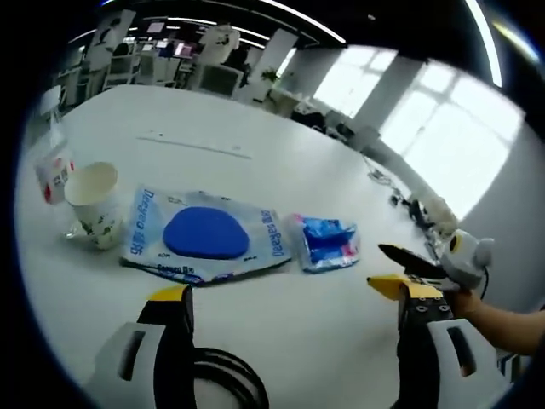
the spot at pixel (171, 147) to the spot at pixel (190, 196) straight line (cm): 17
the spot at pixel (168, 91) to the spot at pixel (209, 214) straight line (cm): 77
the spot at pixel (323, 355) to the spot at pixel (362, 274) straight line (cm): 18
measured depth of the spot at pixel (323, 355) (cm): 16
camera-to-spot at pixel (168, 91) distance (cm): 54
